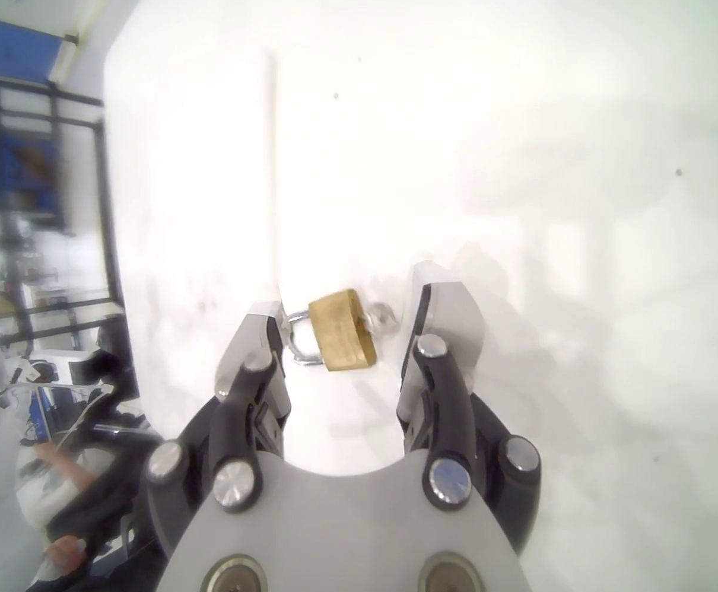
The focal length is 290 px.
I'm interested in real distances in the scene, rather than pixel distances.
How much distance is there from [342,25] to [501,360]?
0.598 ft

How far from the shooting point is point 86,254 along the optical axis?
10.100ft

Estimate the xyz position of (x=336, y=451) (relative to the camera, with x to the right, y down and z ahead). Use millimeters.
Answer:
(-15, 105, 195)

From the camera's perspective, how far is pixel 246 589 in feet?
0.14

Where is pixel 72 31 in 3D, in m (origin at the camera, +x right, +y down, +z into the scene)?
(-3.329, -3.058, 2.752)

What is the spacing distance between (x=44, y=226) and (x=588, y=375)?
15.438 feet

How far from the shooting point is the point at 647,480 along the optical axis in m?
0.10

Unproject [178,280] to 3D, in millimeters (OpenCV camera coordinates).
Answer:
(-193, -17, 300)

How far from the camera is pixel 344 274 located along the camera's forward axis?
166mm

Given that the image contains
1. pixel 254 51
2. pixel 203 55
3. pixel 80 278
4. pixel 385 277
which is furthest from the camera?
pixel 80 278

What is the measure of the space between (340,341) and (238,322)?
0.12 meters

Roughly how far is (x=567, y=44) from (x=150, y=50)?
0.39 meters

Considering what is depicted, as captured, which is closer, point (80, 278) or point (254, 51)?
point (254, 51)

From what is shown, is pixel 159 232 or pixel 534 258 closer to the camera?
pixel 534 258

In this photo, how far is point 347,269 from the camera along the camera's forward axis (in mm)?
164

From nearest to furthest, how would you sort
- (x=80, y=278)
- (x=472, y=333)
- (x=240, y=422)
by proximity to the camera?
1. (x=240, y=422)
2. (x=472, y=333)
3. (x=80, y=278)

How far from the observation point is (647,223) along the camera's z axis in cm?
8.8

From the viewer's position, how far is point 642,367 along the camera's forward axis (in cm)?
9.4

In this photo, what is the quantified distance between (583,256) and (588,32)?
0.08m

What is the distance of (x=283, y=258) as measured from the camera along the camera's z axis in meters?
0.19

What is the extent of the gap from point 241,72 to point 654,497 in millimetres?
315

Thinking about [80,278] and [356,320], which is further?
[80,278]

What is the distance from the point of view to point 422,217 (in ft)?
0.44
